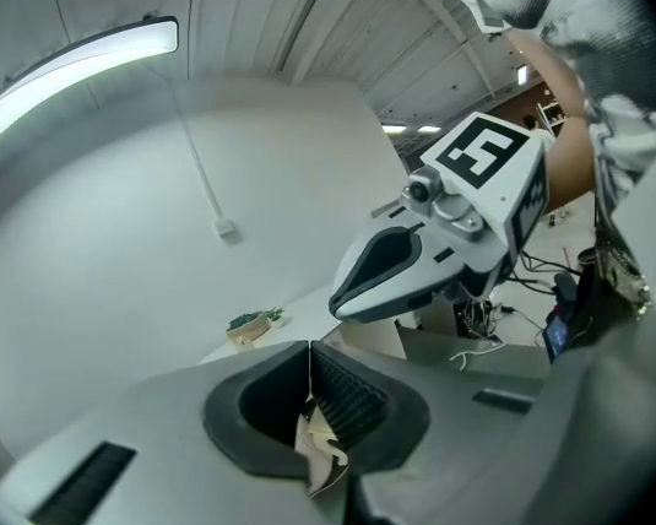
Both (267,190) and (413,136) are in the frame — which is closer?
(267,190)

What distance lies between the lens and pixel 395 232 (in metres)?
0.160

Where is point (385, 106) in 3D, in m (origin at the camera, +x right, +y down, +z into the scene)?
(1.071, -2.651, 2.524)

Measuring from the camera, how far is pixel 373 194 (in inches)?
64.01

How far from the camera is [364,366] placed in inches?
3.16

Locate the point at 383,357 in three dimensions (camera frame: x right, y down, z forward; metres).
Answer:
(0.028, 0.047, 0.087)

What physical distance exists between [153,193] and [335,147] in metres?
1.418

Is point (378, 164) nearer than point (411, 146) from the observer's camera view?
Yes

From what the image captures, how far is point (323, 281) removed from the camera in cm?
128.1

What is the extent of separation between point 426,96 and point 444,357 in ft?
14.008

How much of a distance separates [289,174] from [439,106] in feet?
14.601

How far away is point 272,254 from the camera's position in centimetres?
111.0

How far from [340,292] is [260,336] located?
2.737 ft

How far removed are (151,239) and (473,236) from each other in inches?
49.16

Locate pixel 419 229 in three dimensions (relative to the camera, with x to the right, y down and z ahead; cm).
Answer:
(7.8, -2.6, 14.9)

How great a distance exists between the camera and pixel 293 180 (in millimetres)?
1214

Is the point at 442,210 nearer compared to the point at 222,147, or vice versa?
the point at 442,210

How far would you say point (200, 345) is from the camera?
864 mm

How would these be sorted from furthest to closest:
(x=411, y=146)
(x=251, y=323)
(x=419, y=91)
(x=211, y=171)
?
(x=411, y=146)
(x=419, y=91)
(x=211, y=171)
(x=251, y=323)

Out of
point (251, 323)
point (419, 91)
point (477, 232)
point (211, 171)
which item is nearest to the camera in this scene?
point (477, 232)

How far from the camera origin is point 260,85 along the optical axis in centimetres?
110.2

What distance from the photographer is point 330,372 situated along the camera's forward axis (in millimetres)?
88

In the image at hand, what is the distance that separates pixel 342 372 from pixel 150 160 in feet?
4.622
